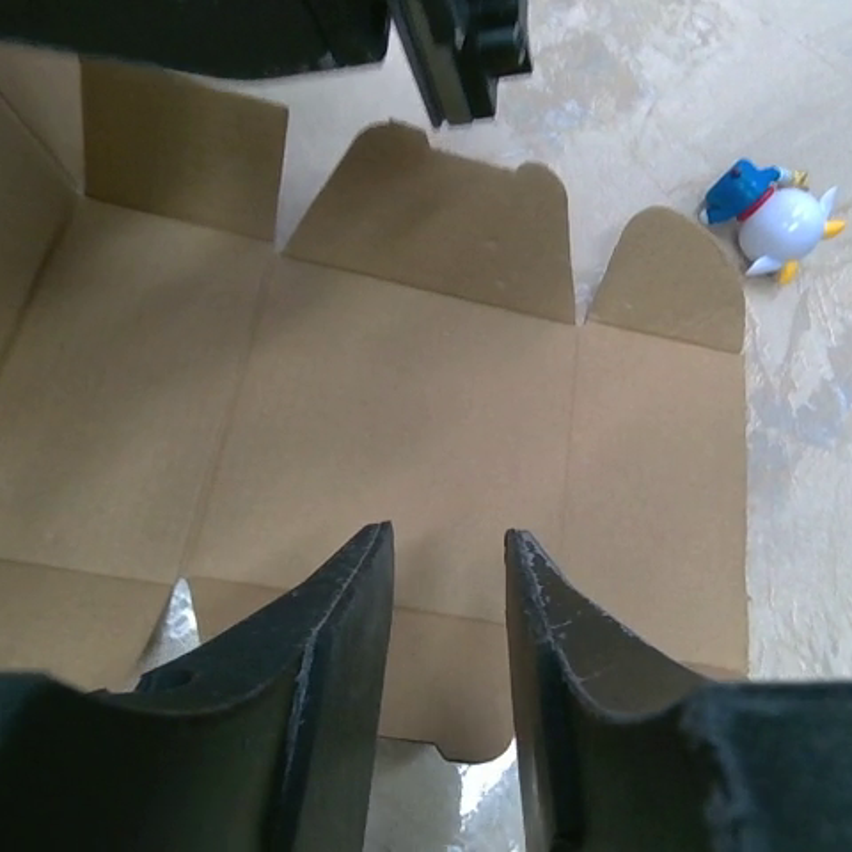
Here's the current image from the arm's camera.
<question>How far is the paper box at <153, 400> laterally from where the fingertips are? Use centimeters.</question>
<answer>8.3 cm left</answer>
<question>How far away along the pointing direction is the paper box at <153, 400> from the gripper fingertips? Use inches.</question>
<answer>2.0 in</answer>
